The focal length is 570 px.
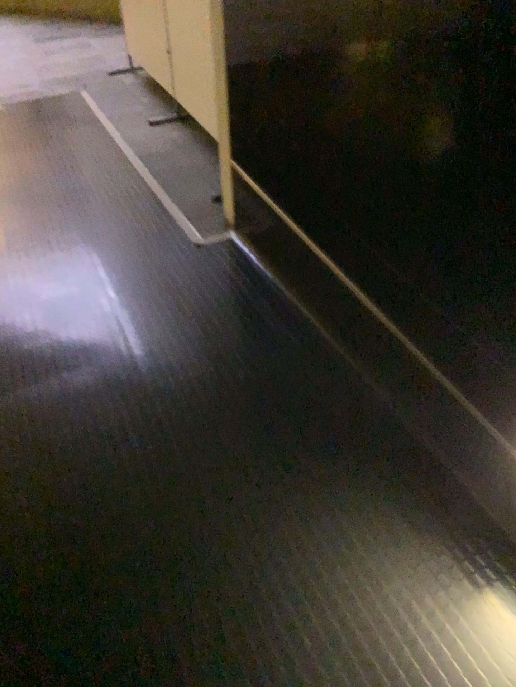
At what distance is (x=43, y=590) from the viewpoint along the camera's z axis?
1329 mm

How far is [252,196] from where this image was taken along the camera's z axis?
7.46 feet

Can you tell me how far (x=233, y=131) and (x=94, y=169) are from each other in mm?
1423

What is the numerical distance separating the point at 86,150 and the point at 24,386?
7.36 feet

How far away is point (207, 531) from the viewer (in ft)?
4.65

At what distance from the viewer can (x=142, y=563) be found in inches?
53.7

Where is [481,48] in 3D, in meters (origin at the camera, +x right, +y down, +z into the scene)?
(0.39, -0.50, 1.00)

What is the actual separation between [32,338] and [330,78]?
132 centimetres

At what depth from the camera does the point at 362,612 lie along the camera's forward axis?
4.06ft

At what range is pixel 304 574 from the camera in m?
1.31

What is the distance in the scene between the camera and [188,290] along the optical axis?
2.27 m

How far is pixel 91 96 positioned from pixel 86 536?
12.8ft

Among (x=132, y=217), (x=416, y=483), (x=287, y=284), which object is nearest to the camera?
(x=416, y=483)

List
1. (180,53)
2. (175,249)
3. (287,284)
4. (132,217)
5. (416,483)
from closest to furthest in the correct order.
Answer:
1. (416,483)
2. (287,284)
3. (175,249)
4. (132,217)
5. (180,53)

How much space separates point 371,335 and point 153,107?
129 inches

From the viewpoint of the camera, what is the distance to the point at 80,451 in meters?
1.64

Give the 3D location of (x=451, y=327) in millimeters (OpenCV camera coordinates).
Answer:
(453, -20, 1338)

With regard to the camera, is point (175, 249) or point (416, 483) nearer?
point (416, 483)

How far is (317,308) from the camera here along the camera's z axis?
79.3 inches

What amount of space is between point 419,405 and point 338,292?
1.47 ft

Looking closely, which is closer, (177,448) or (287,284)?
(177,448)

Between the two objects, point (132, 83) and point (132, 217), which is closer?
point (132, 217)

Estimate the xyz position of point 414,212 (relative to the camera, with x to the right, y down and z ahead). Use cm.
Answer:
(37, -29, 134)
